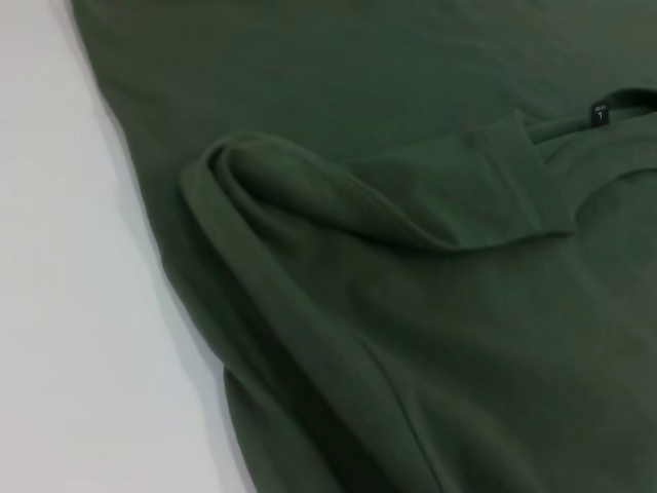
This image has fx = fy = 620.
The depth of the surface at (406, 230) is 29 centimetres.
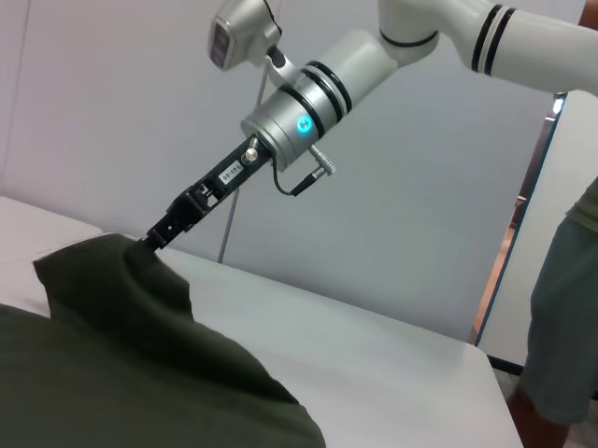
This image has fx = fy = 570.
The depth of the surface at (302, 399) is 52 centimetres.
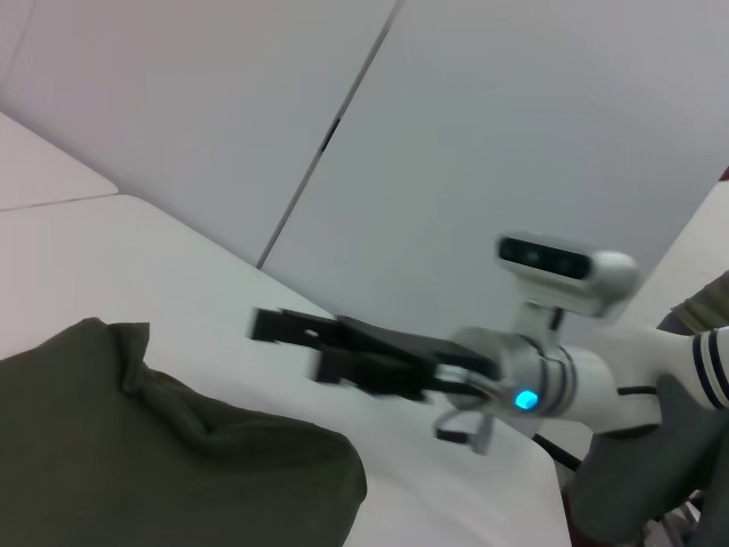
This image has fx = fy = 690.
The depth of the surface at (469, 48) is 73 centimetres.
